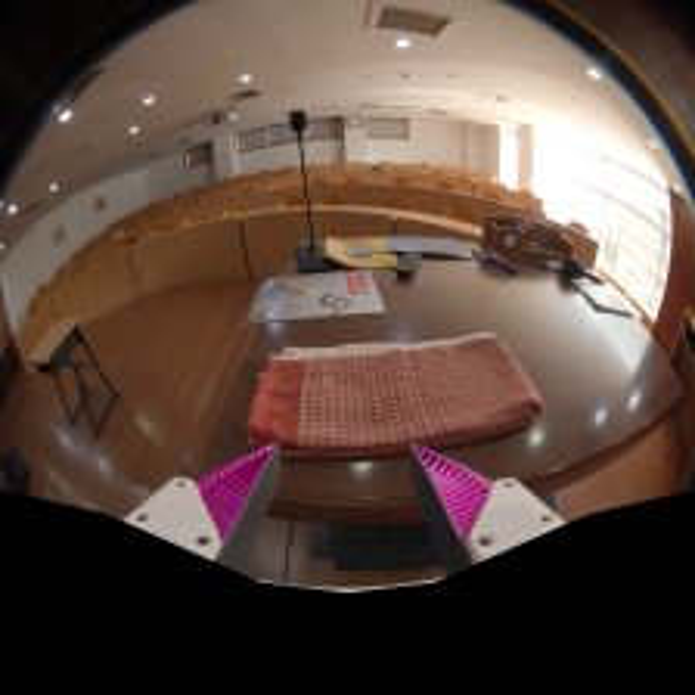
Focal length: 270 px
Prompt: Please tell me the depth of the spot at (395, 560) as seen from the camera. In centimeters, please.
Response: 83.5

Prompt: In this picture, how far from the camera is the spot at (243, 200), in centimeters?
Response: 344.8

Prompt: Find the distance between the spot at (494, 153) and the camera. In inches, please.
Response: 188.5

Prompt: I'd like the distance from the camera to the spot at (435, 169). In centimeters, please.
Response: 465.1

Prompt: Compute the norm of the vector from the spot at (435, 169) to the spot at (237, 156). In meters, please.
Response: 5.289

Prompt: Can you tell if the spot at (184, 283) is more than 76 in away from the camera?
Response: Yes

